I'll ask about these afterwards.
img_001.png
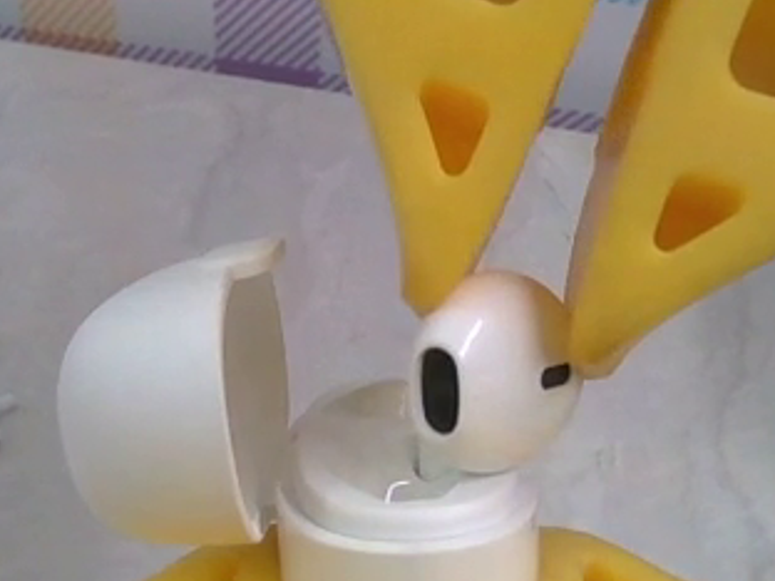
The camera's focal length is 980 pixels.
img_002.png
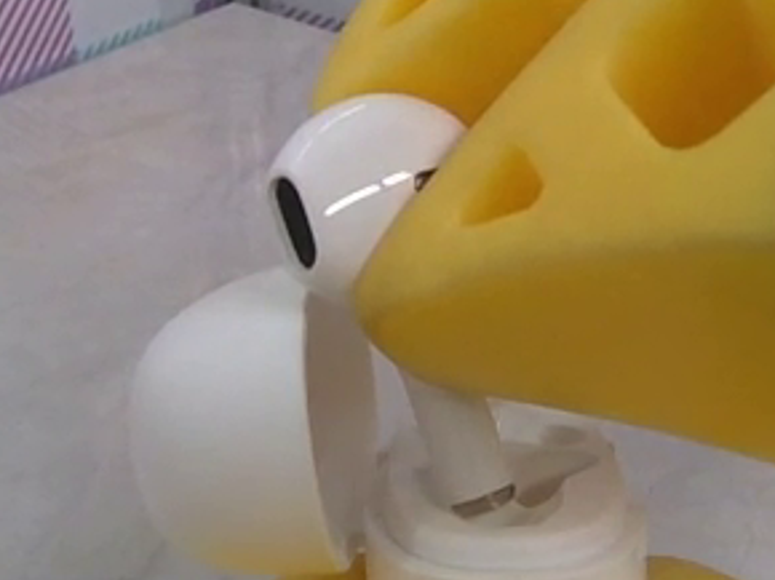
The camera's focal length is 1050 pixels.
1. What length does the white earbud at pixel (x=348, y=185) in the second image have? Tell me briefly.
I'd guess 0.013 metres.
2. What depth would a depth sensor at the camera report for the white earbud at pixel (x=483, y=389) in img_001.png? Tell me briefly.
Somewhere near 0.069 metres.
